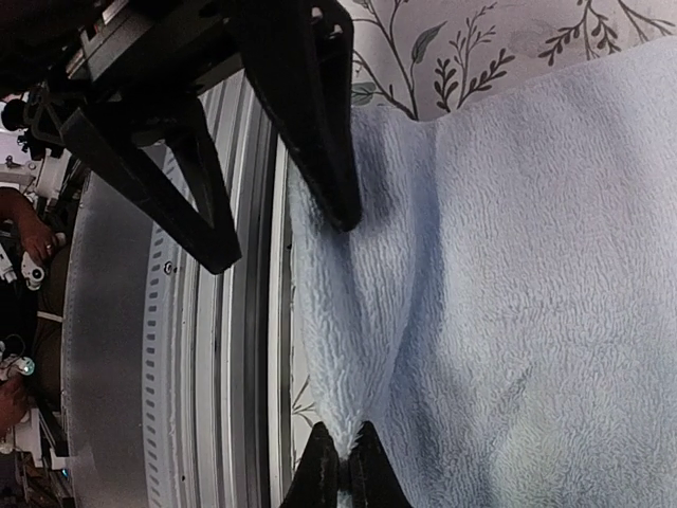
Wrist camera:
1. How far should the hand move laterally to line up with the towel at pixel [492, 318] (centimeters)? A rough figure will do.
Right: 4 cm
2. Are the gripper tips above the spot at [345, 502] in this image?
Yes
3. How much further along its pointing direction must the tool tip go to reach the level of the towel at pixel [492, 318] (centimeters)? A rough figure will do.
2 cm
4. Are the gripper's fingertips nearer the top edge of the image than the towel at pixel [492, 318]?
No
